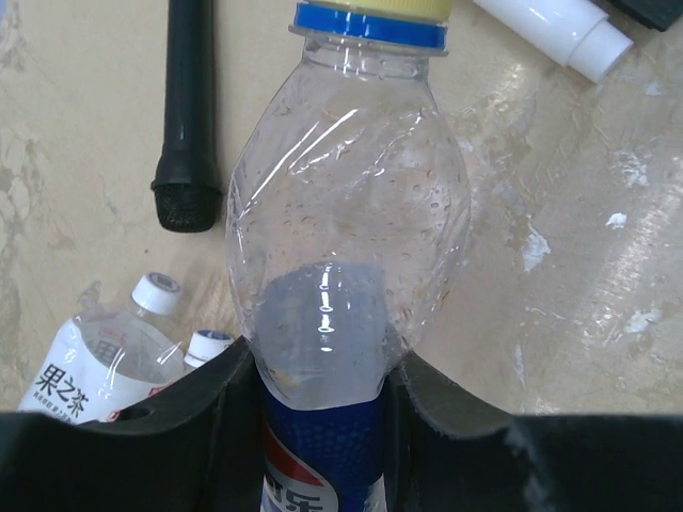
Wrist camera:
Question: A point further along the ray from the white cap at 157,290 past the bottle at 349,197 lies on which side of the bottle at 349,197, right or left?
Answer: right

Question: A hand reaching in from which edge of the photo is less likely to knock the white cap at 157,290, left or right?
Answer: right

